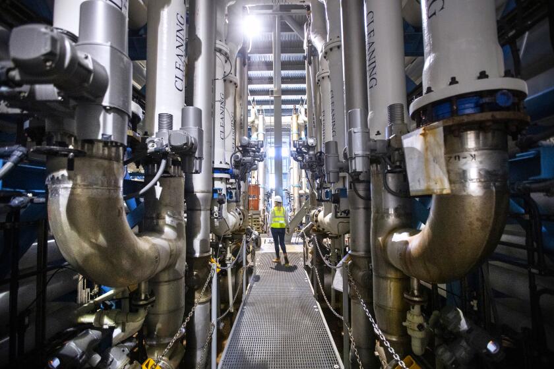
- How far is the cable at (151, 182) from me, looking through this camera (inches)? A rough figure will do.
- ~88 in
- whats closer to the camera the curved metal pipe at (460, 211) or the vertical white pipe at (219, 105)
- the curved metal pipe
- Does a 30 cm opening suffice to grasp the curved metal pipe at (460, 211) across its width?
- no
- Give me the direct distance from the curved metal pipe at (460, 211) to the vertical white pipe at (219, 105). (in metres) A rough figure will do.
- ~3.66 m
